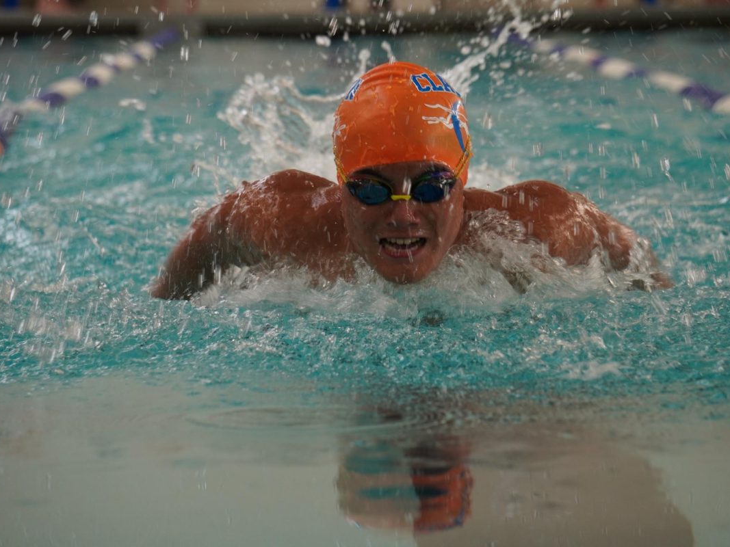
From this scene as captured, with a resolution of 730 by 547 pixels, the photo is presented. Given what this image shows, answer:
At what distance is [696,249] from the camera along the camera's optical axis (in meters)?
3.27

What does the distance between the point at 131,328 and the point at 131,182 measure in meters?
2.32

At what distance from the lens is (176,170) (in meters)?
4.79

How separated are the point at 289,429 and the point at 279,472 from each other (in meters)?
0.18

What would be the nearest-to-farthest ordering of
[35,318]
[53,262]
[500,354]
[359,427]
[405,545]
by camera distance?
1. [405,545]
2. [359,427]
3. [500,354]
4. [35,318]
5. [53,262]

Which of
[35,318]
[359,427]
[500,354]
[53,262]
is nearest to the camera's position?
[359,427]

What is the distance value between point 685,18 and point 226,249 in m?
7.51

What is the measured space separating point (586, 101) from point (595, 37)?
2.89 meters

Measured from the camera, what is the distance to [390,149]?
239 centimetres

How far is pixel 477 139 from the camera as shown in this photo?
5.39m

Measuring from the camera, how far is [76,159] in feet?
16.6

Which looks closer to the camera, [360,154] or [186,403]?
[186,403]

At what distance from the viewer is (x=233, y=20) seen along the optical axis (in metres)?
9.19

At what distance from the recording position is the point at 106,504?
1.49m

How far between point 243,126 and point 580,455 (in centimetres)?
376

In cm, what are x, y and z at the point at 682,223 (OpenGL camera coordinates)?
(132, 21, -365)

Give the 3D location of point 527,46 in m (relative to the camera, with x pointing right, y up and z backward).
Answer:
(1.57, 2.20, -8.47)

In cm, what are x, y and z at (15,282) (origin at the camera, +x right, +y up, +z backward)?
(-115, -3, -291)

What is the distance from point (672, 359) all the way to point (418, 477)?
0.82m

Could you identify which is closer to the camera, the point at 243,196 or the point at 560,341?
the point at 560,341

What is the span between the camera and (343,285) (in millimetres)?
2626

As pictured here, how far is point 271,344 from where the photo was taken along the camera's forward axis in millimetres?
2215

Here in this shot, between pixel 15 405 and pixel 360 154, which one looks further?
pixel 360 154
